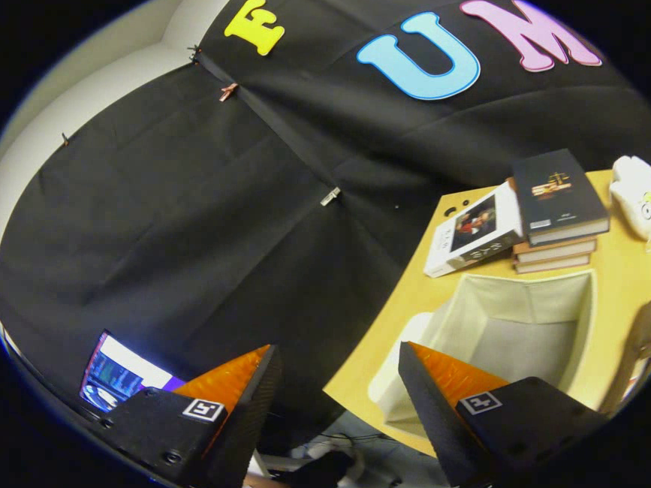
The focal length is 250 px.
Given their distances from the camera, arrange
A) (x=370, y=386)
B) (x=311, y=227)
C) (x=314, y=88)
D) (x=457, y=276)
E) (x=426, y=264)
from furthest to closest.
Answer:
(x=311, y=227), (x=314, y=88), (x=426, y=264), (x=457, y=276), (x=370, y=386)

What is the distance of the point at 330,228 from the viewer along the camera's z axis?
41.57 inches

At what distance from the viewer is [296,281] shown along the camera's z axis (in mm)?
950

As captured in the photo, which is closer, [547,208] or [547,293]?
[547,293]

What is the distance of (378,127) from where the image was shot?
761 millimetres

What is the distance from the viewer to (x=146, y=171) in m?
0.70

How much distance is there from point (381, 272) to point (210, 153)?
3.201 feet

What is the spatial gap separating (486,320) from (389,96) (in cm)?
77.2

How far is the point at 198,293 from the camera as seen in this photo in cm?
75.8

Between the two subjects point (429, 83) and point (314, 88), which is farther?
point (314, 88)

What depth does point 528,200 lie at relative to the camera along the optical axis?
35.3 cm

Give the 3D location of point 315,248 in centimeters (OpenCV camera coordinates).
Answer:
(-4.0, 1.9, 100.9)

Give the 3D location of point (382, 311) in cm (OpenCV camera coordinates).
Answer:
(15.4, 21.0, 63.6)

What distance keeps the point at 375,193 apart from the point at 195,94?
0.97 m

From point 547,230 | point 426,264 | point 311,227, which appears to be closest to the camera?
point 547,230

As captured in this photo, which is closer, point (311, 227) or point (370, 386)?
point (370, 386)

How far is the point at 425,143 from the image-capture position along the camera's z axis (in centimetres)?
71.9

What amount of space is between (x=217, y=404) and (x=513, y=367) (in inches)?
15.79

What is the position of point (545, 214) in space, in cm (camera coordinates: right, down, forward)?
(38.2, -6.3, 29.9)

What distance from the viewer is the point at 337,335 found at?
3.275 feet

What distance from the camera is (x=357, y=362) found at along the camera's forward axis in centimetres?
54.2

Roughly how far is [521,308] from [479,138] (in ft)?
2.02

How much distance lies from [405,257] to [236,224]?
822mm
